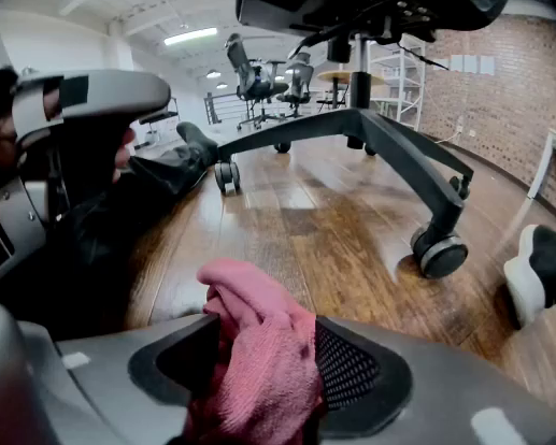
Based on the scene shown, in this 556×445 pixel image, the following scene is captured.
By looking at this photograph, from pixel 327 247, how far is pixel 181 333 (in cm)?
18.2

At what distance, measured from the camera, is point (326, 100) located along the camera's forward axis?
8.438 feet

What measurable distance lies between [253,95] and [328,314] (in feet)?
7.291

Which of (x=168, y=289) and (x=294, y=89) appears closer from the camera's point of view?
(x=168, y=289)

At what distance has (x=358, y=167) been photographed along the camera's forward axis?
0.481 m

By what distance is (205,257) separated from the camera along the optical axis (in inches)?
7.51

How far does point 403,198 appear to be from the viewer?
0.312 metres

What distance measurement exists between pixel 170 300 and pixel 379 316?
8.23 inches

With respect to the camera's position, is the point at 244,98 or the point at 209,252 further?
the point at 244,98

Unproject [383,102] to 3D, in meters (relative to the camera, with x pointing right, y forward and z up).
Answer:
(2.312, 2.841, 2.646)

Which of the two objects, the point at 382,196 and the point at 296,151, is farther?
the point at 296,151

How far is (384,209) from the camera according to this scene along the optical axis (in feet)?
0.906

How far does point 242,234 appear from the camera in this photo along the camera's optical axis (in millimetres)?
227

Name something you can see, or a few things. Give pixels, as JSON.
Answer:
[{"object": "bunched pink cloth", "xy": [257, 362]}]

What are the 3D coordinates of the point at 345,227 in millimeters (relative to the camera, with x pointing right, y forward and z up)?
(102, 236, -6)

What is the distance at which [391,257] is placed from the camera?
0.603ft

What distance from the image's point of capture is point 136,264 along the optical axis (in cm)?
17.6

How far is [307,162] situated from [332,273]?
1.402 ft
